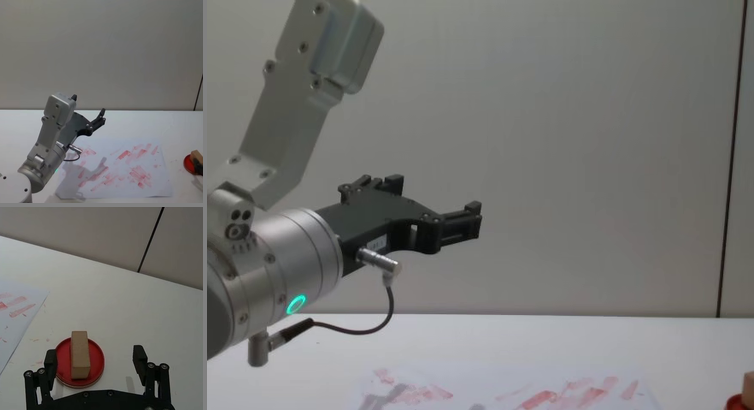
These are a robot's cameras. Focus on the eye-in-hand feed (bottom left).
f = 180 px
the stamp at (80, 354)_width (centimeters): 2
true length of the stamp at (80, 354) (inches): 2
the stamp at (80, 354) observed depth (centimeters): 19
